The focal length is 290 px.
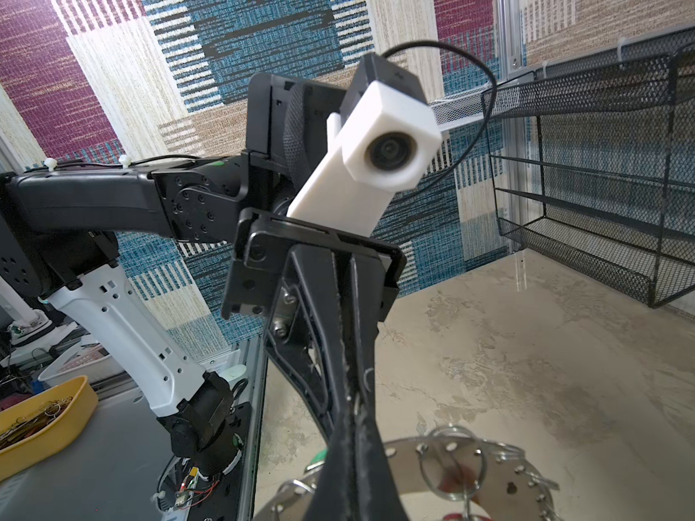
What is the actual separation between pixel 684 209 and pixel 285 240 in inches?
24.49

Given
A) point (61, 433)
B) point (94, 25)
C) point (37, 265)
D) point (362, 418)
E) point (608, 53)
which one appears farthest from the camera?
point (61, 433)

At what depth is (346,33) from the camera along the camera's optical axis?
1.917ft

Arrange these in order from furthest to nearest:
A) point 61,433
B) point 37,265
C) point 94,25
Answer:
point 61,433 > point 94,25 > point 37,265

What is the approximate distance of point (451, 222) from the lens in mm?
768

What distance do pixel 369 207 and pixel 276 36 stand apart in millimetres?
575

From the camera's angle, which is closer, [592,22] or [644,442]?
[644,442]

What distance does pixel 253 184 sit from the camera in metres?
0.23

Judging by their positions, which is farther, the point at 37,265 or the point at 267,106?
the point at 37,265

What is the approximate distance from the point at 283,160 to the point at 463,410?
419 mm

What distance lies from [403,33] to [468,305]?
0.56 meters

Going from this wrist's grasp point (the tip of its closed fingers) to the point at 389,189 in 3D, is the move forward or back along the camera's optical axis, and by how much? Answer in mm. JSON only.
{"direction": "forward", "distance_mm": 36}

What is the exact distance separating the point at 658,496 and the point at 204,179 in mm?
520

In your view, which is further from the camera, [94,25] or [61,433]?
[61,433]

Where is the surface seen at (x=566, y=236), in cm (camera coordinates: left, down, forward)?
(-48.8, -5.0, 63.7)

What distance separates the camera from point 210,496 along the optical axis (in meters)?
0.44

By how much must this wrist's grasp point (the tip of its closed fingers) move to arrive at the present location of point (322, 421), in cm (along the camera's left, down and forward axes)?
(1.1, 1.1, 2.4)

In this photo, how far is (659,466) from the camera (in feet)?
1.03

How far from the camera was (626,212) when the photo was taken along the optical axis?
513 mm

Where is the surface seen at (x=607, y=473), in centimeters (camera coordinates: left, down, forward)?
(-29.1, 22.3, 32.2)

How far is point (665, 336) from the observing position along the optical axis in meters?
0.44

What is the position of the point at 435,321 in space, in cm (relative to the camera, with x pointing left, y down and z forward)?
(-18.9, 12.1, 62.3)

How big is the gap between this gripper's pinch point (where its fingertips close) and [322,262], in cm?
7.0

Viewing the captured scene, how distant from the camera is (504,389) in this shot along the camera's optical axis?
0.45 metres

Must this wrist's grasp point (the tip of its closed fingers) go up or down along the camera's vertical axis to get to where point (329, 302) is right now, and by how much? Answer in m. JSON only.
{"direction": "up", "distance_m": 0.032}

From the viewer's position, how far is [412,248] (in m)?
0.77

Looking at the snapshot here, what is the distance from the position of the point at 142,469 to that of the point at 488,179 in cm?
92.3
